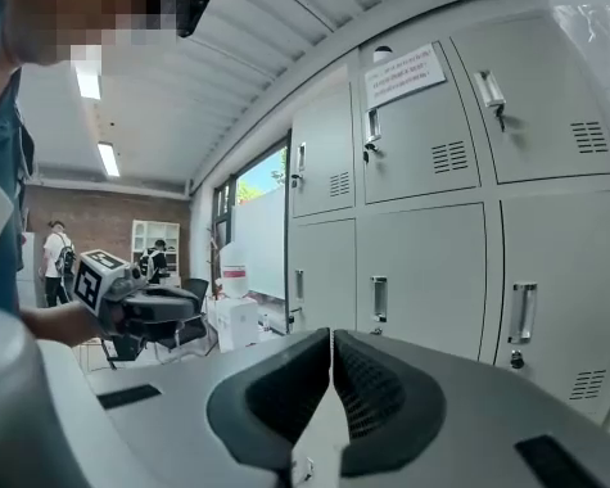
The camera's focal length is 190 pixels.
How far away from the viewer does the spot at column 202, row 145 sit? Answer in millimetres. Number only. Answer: 2732
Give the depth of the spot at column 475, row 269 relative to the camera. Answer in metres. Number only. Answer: 0.282
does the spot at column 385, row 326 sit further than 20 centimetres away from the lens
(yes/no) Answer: Yes.
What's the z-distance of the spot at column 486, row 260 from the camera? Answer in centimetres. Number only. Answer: 26.7
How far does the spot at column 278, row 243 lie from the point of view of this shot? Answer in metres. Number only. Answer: 2.176
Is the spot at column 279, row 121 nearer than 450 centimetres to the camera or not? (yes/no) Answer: Yes.
